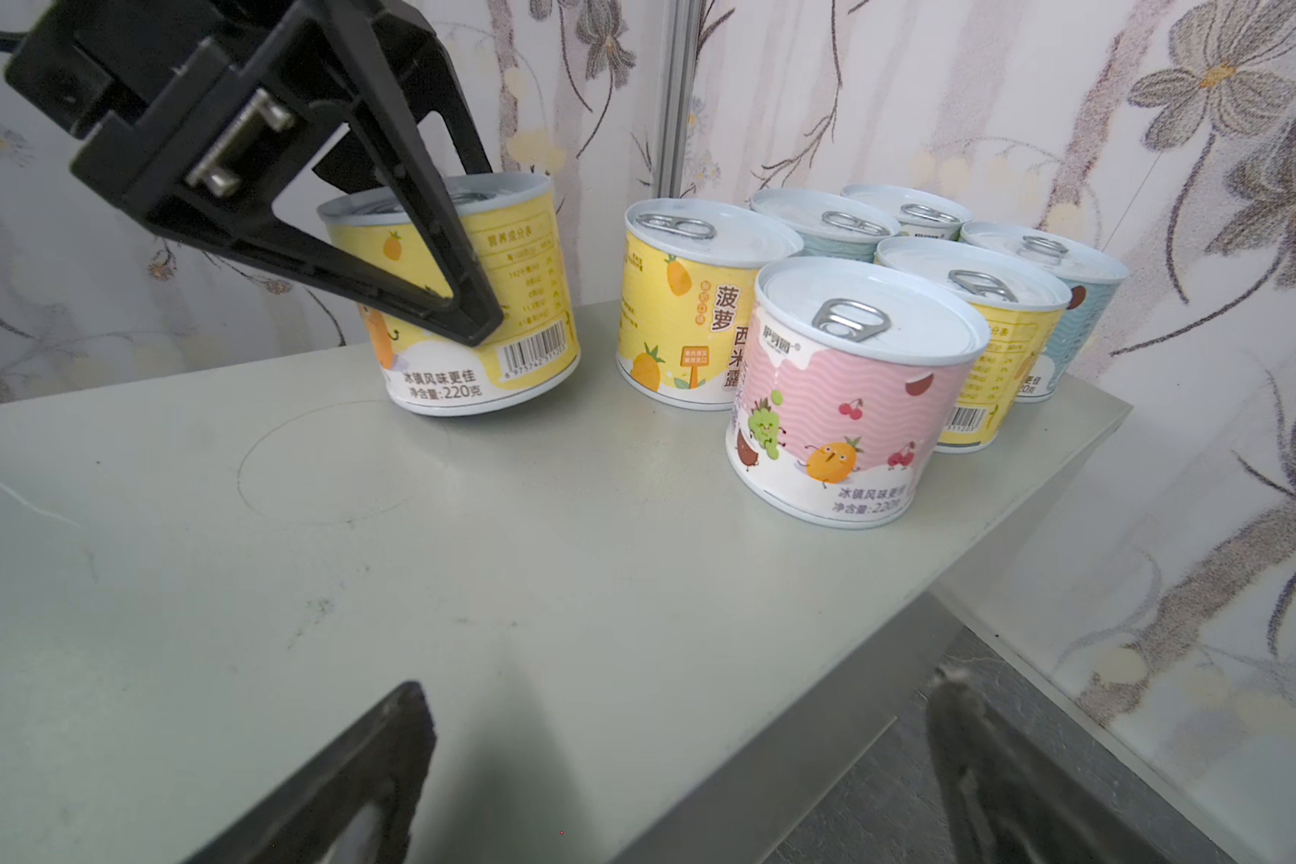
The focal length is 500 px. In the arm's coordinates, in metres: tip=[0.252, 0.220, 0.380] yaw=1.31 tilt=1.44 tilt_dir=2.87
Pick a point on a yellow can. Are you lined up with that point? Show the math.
Yellow can: pixel (517, 254)
Going straight down, the gripper lands at: (658, 776)
Error right in the picture ≈ -0.056 m
Error up in the picture ≈ 0.114 m
Picture right, in the arm's axes = (cos(yaw), sin(yaw)) = (cos(1.31), sin(1.31)) = (0.258, 0.966)
Picture up, in the arm's axes = (-sin(yaw), cos(yaw)) = (-0.966, 0.258)
Move = error right × picture right + error up × picture up = -0.056 × (0.258, 0.966) + 0.114 × (-0.966, 0.258) = (-0.125, -0.025) m
Target = tip + move = (0.252, 0.220) + (-0.125, -0.025) = (0.127, 0.195) m
Distance to move = √((-0.125)² + (-0.025)²) = 0.127 m
Lined up (within 0.02 m)? 0.127 ≥ 0.02, so no
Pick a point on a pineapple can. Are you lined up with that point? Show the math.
Pineapple can: pixel (680, 308)
Going straight down, the gripper lands at: (658, 776)
Error right in the picture ≈ 0.000 m
Error up in the picture ≈ 0.137 m
Picture right, in the arm's axes = (cos(yaw), sin(yaw)) = (cos(1.31), sin(1.31)) = (0.258, 0.966)
Picture up, in the arm's axes = (-sin(yaw), cos(yaw)) = (-0.966, 0.258)
Move = error right × picture right + error up × picture up = 0.000 × (0.258, 0.966) + 0.137 × (-0.966, 0.258) = (-0.132, 0.035) m
Target = tip + move = (0.252, 0.220) + (-0.132, 0.035) = (0.120, 0.255) m
Distance to move = √((-0.132)² + 0.035²) = 0.137 m
Lined up (within 0.02 m)? 0.137 ≥ 0.02, so no
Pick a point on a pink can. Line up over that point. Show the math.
Pink can: pixel (849, 386)
Going straight down, the gripper lands at: (658, 776)
Error right in the picture ≈ 0.047 m
Error up in the picture ≈ 0.076 m
Picture right, in the arm's axes = (cos(yaw), sin(yaw)) = (cos(1.31), sin(1.31)) = (0.258, 0.966)
Picture up, in the arm's axes = (-sin(yaw), cos(yaw)) = (-0.966, 0.258)
Move = error right × picture right + error up × picture up = 0.047 × (0.258, 0.966) + 0.076 × (-0.966, 0.258) = (-0.061, 0.065) m
Target = tip + move = (0.252, 0.220) + (-0.061, 0.065) = (0.191, 0.285) m
Distance to move = √((-0.061)² + 0.065²) = 0.089 m
Already lined up (within 0.02 m)? 0.089 ≥ 0.02, so no
